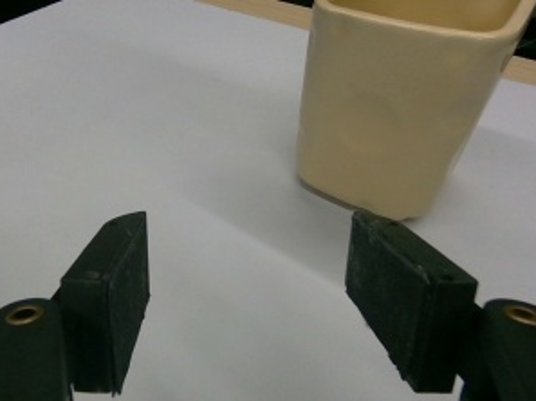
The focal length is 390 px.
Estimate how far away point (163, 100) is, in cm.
32.6
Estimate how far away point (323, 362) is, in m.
0.17
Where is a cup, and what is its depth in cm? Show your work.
Pixel: (408, 58)
Edges: (304, 91), (480, 111)
Span in pixels = sqrt((480 - 304)^2 + (111 - 91)^2) = 177 px
True span ≈ 7.7 cm
Distance from the camera = focal length * true span / span in pixels = 390 * 7.7 / 177 = 17.0 cm
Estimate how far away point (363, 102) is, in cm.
17.8
